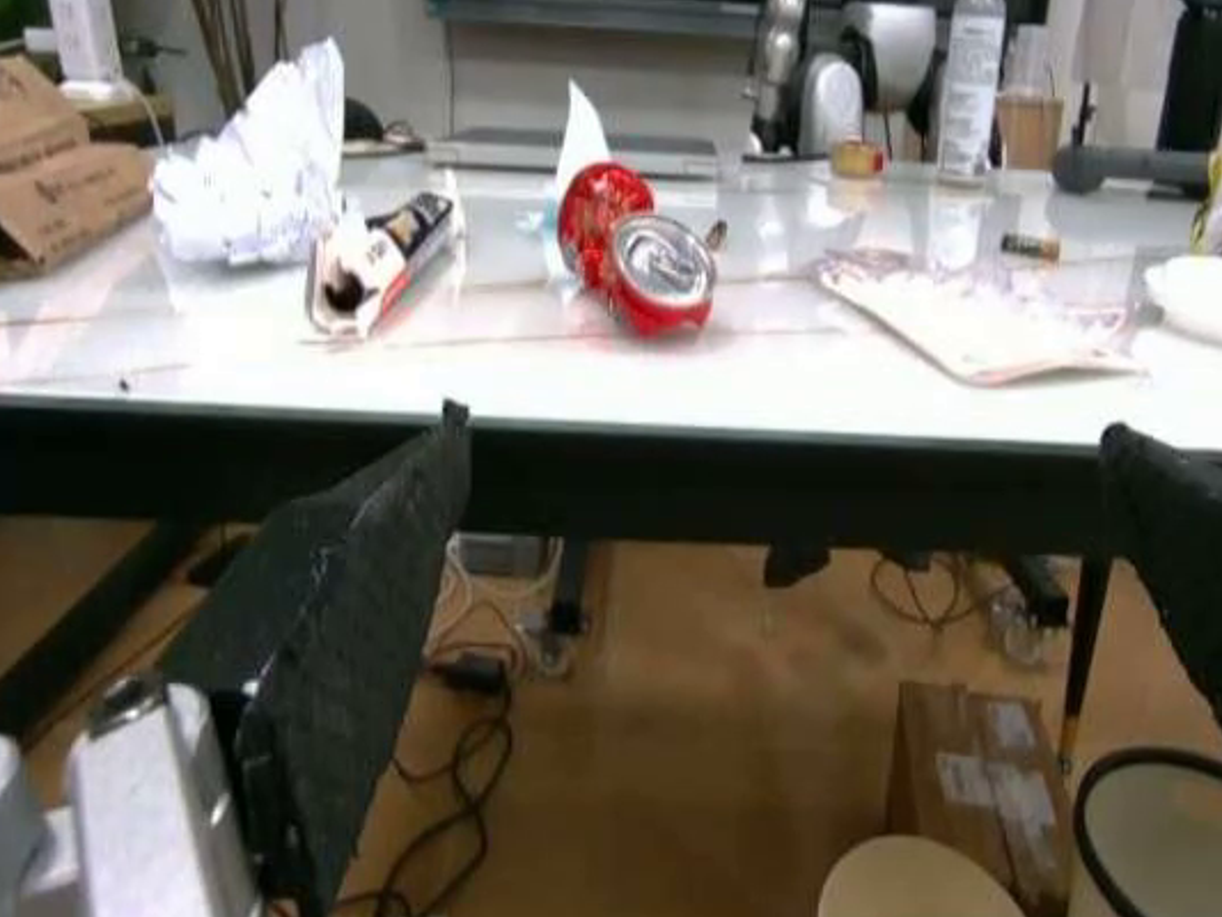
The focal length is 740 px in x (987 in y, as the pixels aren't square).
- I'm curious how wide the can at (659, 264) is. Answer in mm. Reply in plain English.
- 52 millimeters, roughly.
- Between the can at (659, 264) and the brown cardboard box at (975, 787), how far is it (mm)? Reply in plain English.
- 825 millimeters or so.
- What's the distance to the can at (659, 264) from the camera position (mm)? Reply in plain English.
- Roughly 355 millimeters.
